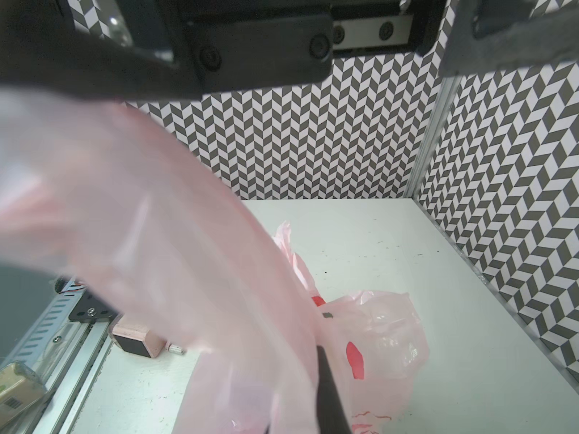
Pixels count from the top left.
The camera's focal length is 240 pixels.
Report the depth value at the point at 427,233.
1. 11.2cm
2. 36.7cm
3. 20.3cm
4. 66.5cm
4.
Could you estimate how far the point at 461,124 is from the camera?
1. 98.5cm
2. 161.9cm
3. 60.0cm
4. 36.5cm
3.
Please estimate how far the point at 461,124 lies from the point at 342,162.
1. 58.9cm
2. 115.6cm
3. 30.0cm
3.
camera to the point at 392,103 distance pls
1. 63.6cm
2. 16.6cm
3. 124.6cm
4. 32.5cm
1.
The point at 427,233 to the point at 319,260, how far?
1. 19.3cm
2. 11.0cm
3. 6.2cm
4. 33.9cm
4.
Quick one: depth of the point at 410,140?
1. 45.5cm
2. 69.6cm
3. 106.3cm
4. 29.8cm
2.
